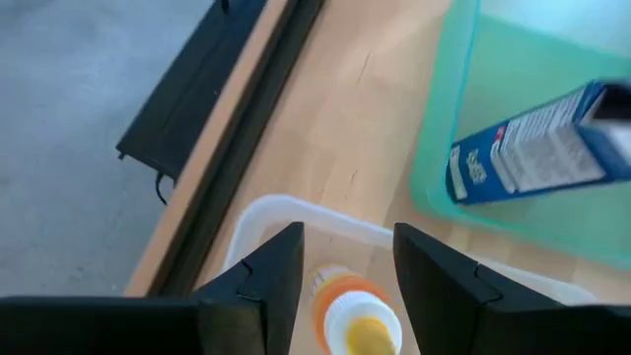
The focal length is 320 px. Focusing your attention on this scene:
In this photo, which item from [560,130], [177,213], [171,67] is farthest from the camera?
[171,67]

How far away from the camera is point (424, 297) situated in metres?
0.081

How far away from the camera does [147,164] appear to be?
0.562 metres

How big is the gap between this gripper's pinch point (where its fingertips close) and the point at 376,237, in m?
0.111

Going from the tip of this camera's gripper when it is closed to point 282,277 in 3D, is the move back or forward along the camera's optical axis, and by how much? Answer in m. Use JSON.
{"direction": "back", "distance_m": 0.038}

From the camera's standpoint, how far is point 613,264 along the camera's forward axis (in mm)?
230

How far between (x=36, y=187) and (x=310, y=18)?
1.162m

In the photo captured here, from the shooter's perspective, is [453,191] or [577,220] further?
[577,220]

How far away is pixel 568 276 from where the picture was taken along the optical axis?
225 mm

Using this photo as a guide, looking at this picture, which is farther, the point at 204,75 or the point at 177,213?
the point at 204,75

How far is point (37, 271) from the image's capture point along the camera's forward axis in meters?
0.944

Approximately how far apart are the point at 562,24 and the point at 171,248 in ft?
1.098

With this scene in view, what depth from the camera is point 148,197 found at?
1006mm

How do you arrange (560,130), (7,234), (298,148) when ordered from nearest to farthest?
(560,130)
(298,148)
(7,234)

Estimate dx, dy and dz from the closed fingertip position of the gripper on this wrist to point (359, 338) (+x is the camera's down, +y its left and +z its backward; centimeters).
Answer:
(3.4, -0.4, 0.4)

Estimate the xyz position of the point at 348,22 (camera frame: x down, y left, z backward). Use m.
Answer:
(-0.118, -0.022, -0.237)

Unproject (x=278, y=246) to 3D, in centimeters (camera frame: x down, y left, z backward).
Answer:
(1.7, 1.1, -8.5)

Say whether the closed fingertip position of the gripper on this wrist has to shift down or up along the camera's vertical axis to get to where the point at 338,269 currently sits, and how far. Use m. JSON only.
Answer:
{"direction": "down", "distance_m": 0.036}

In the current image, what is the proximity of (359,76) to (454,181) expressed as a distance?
0.100 meters

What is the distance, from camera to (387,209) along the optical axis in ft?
0.719

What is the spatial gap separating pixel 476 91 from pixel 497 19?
0.215 feet

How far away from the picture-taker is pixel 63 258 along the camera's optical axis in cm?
95.5

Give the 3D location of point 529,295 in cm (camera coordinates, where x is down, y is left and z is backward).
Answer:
(2.2, -4.0, -6.0)

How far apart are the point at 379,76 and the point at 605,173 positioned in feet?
0.508

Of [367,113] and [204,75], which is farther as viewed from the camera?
[204,75]

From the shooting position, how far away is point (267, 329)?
0.203 ft

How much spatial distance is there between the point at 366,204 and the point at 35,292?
3.837 feet
